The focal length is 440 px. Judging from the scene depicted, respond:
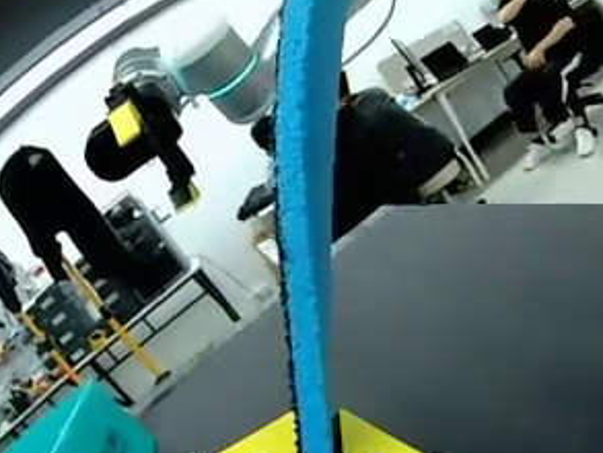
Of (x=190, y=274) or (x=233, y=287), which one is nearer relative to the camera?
(x=190, y=274)

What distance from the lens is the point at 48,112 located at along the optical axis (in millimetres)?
2874

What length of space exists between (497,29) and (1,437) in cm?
509.9

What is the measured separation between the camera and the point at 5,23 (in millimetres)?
2402

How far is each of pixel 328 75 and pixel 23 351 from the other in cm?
362.1

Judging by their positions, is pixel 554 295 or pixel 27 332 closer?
pixel 554 295

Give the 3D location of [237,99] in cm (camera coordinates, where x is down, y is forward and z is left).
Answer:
(-18.6, 61.8, 9.5)

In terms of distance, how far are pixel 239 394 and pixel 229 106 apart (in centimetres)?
43.5

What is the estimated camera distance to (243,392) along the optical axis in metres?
0.62

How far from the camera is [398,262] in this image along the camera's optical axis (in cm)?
69.2

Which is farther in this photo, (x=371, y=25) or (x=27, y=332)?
(x=371, y=25)

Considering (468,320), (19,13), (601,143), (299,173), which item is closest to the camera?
(299,173)

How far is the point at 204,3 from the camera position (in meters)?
3.12

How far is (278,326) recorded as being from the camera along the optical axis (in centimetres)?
77.8

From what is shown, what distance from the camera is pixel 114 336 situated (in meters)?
2.51

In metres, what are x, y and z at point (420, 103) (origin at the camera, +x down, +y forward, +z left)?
(-0.881, 2.942, -0.843)

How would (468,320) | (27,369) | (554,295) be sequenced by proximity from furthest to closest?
(27,369) > (468,320) > (554,295)

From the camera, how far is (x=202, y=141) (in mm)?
3135

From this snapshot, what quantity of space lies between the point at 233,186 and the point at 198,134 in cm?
47.0

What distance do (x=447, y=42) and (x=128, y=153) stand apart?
137.08 inches

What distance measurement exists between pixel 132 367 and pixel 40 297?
0.92 metres

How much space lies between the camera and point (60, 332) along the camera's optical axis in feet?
8.22

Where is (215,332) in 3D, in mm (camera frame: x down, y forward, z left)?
(801, 3202, 663)
